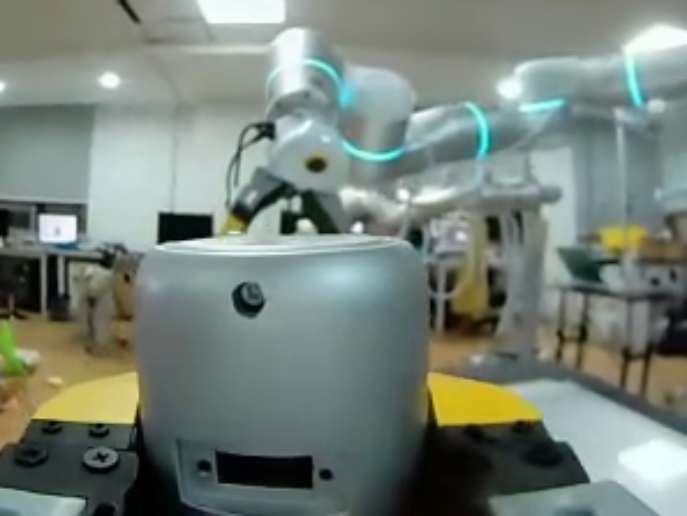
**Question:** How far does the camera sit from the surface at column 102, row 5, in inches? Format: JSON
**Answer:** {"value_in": 113.5}

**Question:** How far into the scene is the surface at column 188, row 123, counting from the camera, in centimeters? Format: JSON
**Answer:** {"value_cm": 488.4}

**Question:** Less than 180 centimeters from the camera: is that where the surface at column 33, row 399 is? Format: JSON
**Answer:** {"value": false}

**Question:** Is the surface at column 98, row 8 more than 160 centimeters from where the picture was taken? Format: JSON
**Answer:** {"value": true}

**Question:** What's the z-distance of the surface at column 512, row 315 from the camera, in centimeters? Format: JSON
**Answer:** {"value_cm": 235.1}

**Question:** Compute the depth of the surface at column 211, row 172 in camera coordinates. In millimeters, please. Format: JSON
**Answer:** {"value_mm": 4986}

